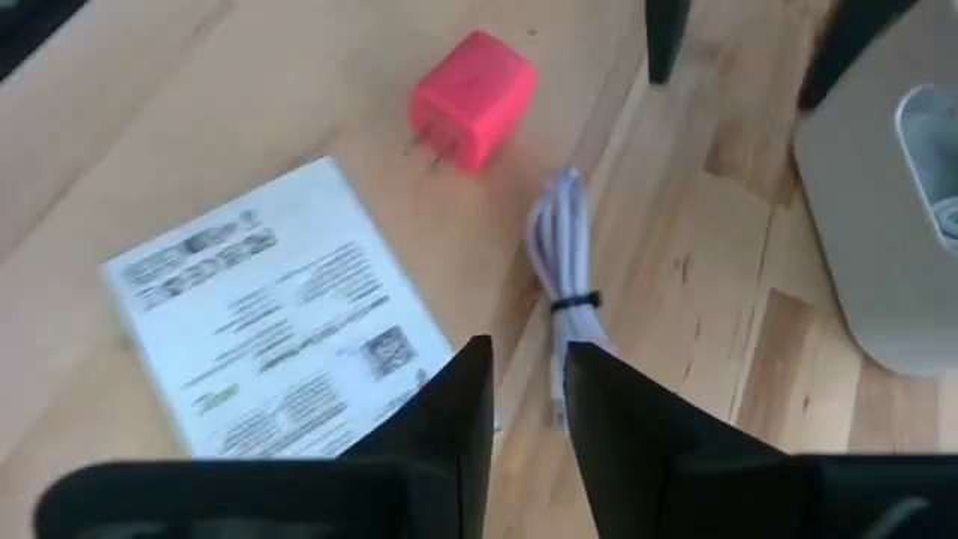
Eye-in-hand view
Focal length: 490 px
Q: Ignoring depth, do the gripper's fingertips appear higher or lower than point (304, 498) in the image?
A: Higher.
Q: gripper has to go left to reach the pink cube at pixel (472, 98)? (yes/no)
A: Yes.
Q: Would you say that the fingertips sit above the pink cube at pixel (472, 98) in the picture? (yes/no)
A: No.
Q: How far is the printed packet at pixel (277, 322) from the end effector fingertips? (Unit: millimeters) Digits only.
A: 89
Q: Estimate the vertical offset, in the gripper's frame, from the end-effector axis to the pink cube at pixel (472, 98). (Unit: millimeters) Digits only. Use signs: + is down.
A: -53
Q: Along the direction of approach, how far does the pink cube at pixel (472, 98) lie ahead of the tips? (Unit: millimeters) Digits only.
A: 88
